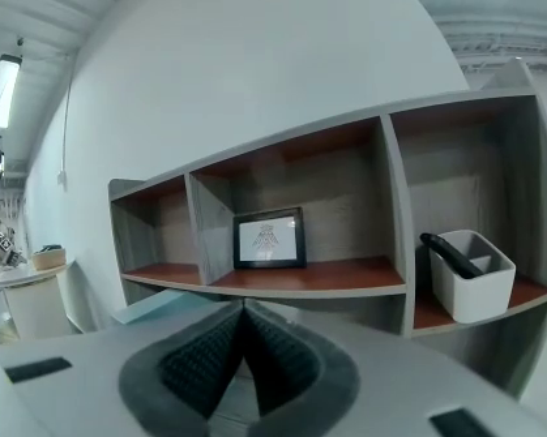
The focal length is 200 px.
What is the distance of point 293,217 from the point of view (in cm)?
37.7

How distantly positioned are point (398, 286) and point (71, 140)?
1.658 metres

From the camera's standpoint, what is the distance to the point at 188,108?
461 millimetres

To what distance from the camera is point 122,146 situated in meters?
0.585

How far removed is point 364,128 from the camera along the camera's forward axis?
0.245 meters

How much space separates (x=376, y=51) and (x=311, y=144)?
0.884ft

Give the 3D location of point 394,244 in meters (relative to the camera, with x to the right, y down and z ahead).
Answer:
(0.169, 0.037, 0.258)

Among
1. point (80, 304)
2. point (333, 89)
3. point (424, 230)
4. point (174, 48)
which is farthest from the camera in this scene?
point (80, 304)

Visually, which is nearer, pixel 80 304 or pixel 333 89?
pixel 333 89

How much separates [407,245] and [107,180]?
964mm

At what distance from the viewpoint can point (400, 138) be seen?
0.298 metres

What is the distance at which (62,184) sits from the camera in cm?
90.3

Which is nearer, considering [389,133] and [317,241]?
[389,133]

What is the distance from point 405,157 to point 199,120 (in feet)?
1.544

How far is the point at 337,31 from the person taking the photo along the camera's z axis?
0.319 m

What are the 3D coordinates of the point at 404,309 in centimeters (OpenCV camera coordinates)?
(16.6, 11.4, 22.0)

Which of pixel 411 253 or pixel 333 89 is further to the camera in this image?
pixel 333 89

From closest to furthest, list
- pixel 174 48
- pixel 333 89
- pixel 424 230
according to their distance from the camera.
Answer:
pixel 424 230 → pixel 333 89 → pixel 174 48

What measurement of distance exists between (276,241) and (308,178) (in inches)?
5.40

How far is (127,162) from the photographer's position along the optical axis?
0.578m

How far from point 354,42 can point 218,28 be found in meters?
0.383

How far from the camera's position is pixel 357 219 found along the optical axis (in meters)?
0.347

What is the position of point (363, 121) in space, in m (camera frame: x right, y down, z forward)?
(0.116, -0.118, 0.224)
